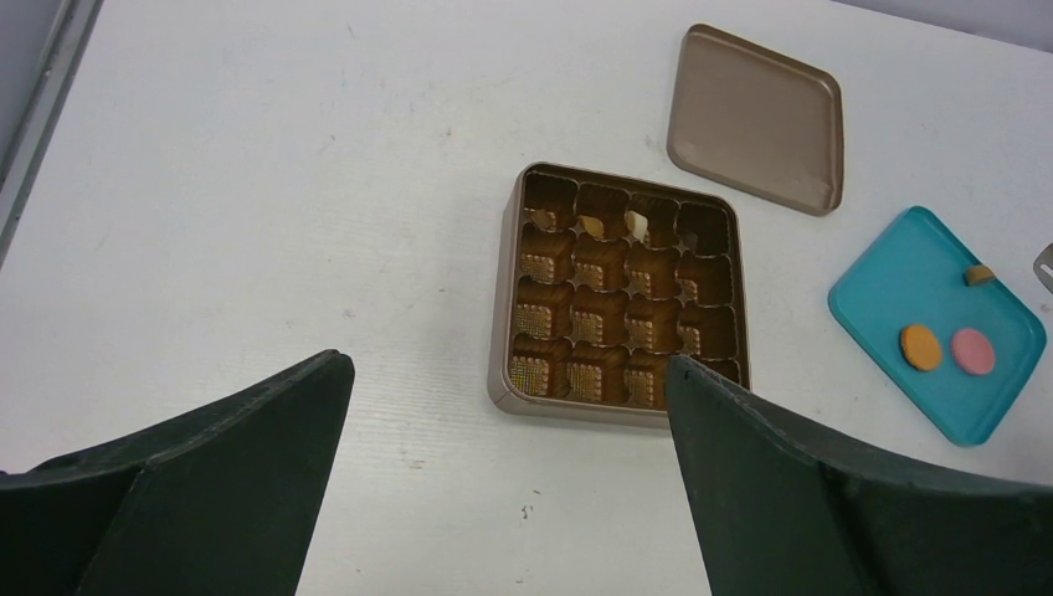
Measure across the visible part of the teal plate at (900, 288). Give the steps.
Physical span ≈ 19.5 cm
Edge pixels: (865, 251), (1014, 399)
Span in the image = √((1014 − 865)² + (399 − 251)²) = 210 px
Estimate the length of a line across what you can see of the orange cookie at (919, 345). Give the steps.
Physical span ≈ 4.3 cm
Edge pixels: (909, 325), (931, 369)
Span in the image = √((931 − 909)² + (369 − 325)²) = 49 px
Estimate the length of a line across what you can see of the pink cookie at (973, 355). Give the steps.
Physical span ≈ 4.4 cm
Edge pixels: (973, 329), (973, 374)
Span in the image = 374 − 329 = 45 px
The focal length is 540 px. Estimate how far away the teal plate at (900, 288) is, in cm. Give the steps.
Depth = focal length × physical span / span in the image = 540 × 19.5 / 210 = 50.1 cm
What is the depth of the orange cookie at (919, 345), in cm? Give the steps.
Depth = focal length × physical span / span in the image = 540 × 4.3 / 49 = 47.4 cm
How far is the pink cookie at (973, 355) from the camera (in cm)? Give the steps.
Depth = focal length × physical span / span in the image = 540 × 4.4 / 45 = 52.8 cm
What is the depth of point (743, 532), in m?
0.097
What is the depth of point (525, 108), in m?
0.492
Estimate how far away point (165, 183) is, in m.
0.398
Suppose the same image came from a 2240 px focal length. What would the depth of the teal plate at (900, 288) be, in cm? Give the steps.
Depth = focal length × physical span / span in the image = 2240 × 19.5 / 210 = 208.0 cm
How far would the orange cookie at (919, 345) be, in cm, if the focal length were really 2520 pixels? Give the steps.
Depth = focal length × physical span / span in the image = 2520 × 4.3 / 49 = 221.1 cm
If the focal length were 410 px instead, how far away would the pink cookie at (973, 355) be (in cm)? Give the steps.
Depth = focal length × physical span / span in the image = 410 × 4.4 / 45 = 40.1 cm
